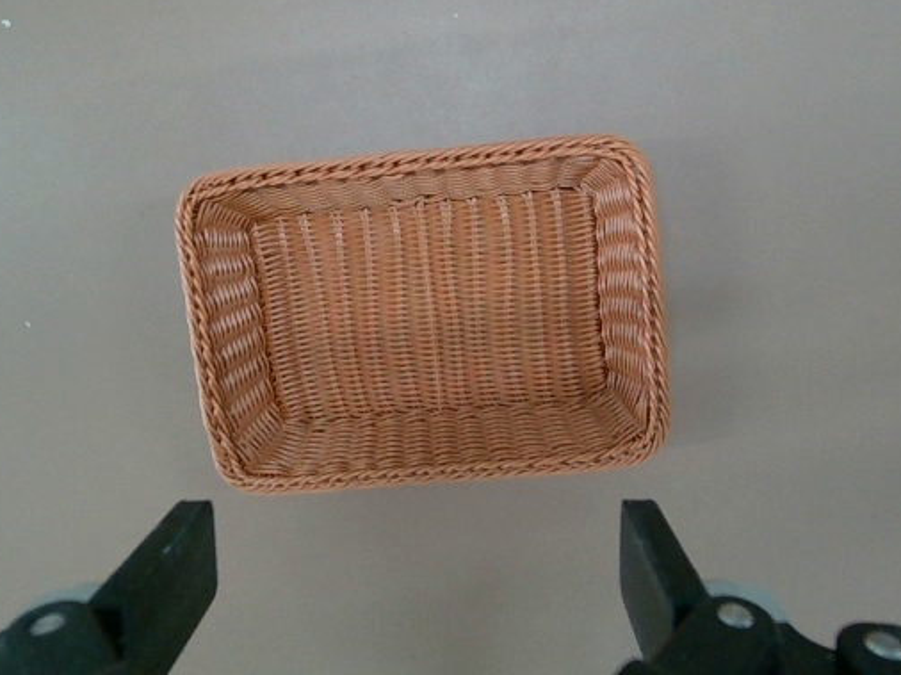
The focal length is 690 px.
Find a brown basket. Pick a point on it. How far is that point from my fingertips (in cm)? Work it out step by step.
Where the fingertips would meet: pixel (419, 516), depth ≈ 16.4 cm
Brown basket: pixel (444, 314), depth ≈ 55.6 cm
Ahead = object depth − fingertip depth = 55.6 − 16.4 = 39.2 cm
Right of the fingertips ≈ -0.5 cm
Down from the fingertips ≈ -1.5 cm
Straight-line distance = √(ahead² + right² + down²) = √(39.2² + (-0.5)² + (-1.5)²) = 39.2 cm
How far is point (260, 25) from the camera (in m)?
0.536
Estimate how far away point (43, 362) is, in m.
0.575
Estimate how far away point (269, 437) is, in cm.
55.6
